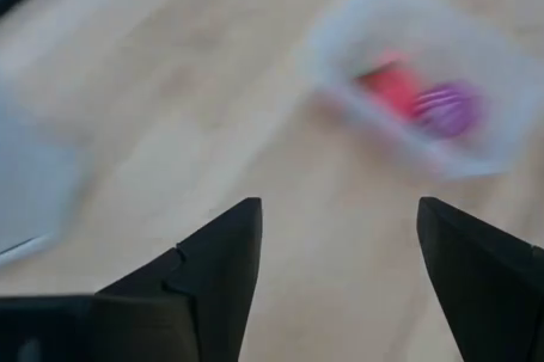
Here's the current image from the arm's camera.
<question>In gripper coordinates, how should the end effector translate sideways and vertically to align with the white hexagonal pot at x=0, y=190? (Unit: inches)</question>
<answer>Move 7.9 inches to the left and 1.9 inches down.</answer>
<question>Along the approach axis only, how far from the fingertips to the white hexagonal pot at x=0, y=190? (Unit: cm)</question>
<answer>Roughly 11.7 centimetres.</answer>
